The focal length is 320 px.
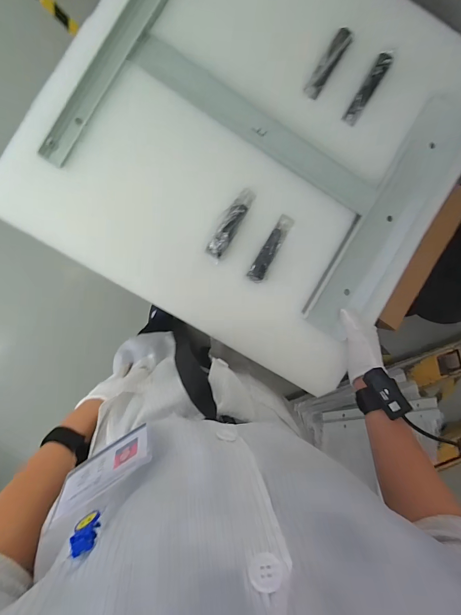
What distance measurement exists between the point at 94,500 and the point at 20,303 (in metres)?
1.55

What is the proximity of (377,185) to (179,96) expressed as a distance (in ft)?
1.20

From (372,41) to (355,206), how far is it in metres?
0.27

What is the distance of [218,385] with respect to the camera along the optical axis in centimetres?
44.0

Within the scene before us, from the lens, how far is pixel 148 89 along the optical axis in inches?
19.57

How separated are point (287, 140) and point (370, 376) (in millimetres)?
412

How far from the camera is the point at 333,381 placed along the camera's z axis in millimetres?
565

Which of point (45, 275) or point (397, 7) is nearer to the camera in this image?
point (397, 7)

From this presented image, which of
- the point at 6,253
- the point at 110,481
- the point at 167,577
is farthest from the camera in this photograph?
the point at 6,253

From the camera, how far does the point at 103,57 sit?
48.8 cm

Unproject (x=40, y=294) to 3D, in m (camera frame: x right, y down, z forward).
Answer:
(-0.919, -0.063, 1.533)

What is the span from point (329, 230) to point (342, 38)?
0.32 meters

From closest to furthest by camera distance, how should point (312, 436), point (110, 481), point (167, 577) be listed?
point (167, 577), point (110, 481), point (312, 436)

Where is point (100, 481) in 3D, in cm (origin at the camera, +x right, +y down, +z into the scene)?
(-11.4, 15.3, 27.8)

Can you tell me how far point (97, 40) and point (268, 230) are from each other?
391 millimetres

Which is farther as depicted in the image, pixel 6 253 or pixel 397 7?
pixel 6 253

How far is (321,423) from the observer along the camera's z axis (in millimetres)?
1247

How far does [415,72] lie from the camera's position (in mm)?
544

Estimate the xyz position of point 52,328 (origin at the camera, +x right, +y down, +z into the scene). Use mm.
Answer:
(-877, 106, 1561)

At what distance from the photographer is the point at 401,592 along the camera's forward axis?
0.638ft

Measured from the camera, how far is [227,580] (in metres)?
0.18

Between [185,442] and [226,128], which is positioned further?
[226,128]

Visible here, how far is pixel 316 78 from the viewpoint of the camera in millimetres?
536
